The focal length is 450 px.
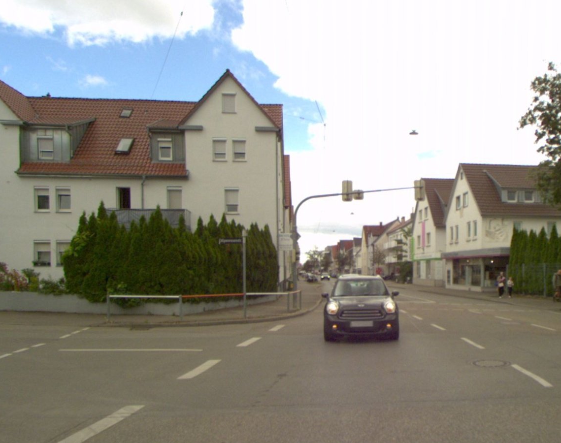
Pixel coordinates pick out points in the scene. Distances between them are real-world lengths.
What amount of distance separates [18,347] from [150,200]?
16068 millimetres

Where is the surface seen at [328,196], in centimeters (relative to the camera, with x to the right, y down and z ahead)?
(241, -110, 2107)

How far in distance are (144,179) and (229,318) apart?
515 inches

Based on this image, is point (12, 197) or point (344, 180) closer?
point (344, 180)

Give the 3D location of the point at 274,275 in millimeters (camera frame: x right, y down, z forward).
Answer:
(-152, 2906, 24038)

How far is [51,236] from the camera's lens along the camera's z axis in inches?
1058

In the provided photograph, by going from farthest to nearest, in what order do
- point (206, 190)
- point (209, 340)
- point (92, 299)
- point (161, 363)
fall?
point (206, 190) → point (92, 299) → point (209, 340) → point (161, 363)

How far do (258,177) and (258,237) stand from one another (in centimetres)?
509

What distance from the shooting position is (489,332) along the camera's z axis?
447 inches

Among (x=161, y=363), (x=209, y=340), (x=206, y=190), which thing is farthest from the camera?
(x=206, y=190)

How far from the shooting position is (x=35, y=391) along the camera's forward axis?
717 cm

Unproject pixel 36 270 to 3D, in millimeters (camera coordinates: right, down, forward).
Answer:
(-12799, 2827, 26664)

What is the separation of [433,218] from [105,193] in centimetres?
3409

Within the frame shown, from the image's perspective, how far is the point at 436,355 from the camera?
8349 millimetres

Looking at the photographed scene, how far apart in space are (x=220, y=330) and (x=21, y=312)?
269 inches

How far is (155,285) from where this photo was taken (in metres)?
15.9

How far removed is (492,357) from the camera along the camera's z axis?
796cm

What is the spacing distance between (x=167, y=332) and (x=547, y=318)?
1354 cm

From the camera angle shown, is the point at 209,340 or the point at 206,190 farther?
the point at 206,190

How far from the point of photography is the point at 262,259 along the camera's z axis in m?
21.7

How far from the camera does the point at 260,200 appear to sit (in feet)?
86.6

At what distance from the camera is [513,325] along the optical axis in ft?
43.1

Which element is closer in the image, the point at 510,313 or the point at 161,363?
the point at 161,363
